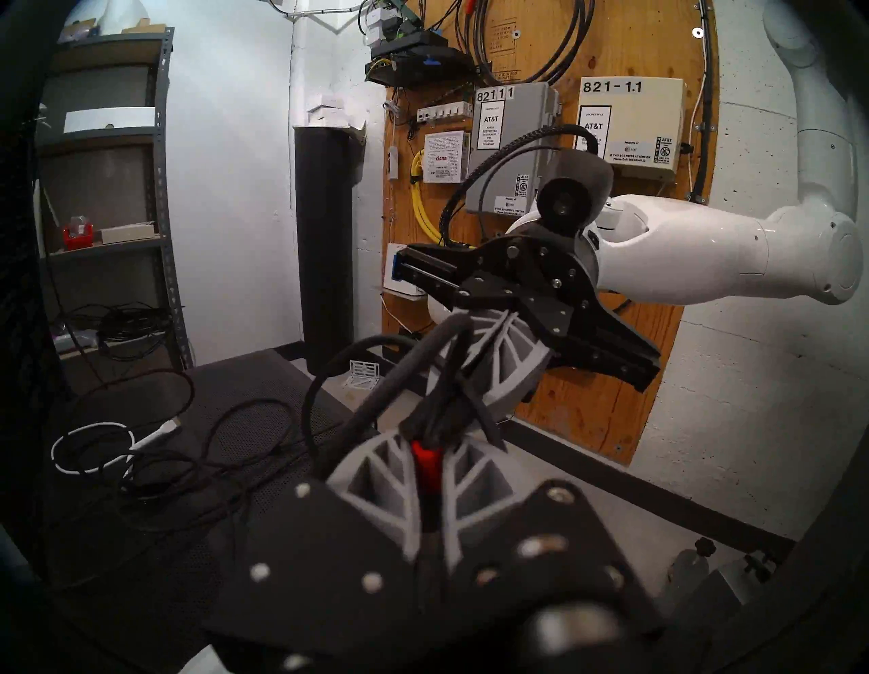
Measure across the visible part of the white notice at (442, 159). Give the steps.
True size: about 17.1 cm
Edges: (442, 182), (444, 132)
Apparent size = sqrt((444 - 442)^2 + (182 - 132)^2) = 50 px
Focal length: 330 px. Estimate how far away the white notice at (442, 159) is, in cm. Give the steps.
Depth = focal length * true size / apparent size = 330 * 17.1 / 50 = 112.9 cm
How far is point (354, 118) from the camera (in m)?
1.453
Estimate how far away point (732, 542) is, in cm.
82.7
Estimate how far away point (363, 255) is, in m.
1.657
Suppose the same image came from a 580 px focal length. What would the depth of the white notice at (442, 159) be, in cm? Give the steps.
Depth = focal length * true size / apparent size = 580 * 17.1 / 50 = 198.4 cm
